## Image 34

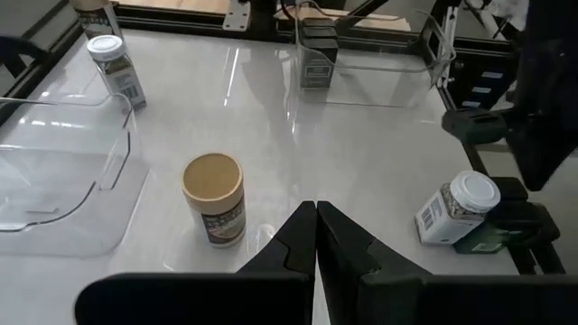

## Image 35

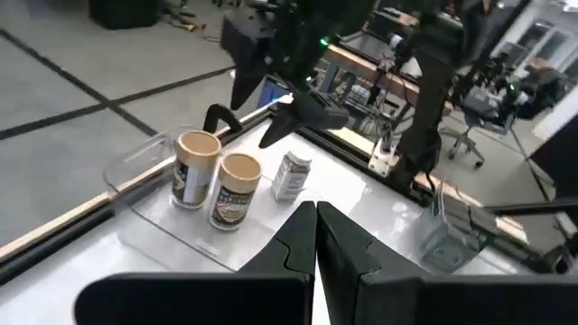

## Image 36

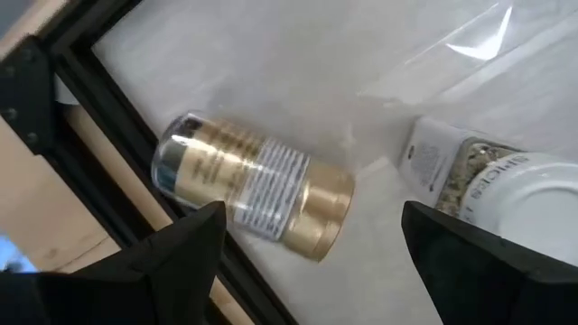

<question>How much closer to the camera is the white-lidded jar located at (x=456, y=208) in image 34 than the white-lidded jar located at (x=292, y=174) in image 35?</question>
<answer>21.3 centimeters</answer>
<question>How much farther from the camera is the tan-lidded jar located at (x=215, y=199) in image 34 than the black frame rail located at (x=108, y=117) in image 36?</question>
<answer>5.4 centimeters</answer>
